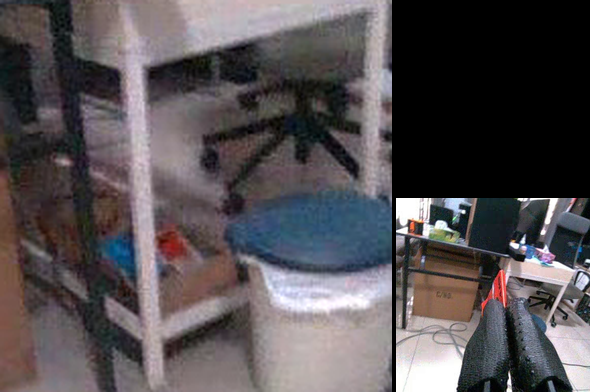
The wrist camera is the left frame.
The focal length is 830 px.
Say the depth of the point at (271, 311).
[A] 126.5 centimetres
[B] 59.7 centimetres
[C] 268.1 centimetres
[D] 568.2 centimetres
[A] 126.5 centimetres
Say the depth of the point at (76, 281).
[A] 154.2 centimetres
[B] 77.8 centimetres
[A] 154.2 centimetres
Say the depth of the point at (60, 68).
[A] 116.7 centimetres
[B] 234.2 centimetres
[A] 116.7 centimetres
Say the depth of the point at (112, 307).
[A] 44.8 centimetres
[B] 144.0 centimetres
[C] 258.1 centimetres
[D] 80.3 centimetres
[B] 144.0 centimetres
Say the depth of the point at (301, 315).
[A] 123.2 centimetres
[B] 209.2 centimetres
[A] 123.2 centimetres
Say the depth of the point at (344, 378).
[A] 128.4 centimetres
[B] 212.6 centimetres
[A] 128.4 centimetres
